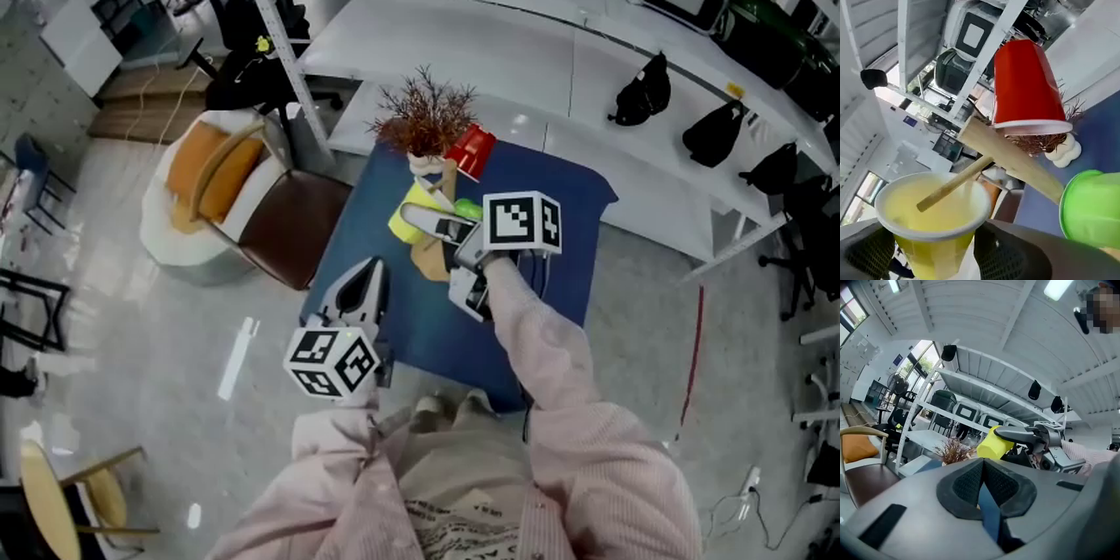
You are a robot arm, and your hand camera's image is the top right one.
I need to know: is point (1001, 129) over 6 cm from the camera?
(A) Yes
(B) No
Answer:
A
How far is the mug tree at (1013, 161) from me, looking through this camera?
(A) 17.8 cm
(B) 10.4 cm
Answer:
B
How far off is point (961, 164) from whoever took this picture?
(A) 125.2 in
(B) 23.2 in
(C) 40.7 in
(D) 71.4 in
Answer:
A
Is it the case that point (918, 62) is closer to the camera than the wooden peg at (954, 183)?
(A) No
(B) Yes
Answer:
A
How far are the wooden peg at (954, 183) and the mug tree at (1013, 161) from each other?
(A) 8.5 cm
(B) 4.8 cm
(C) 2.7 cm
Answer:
B
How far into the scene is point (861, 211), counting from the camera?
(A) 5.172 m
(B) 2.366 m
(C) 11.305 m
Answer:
B
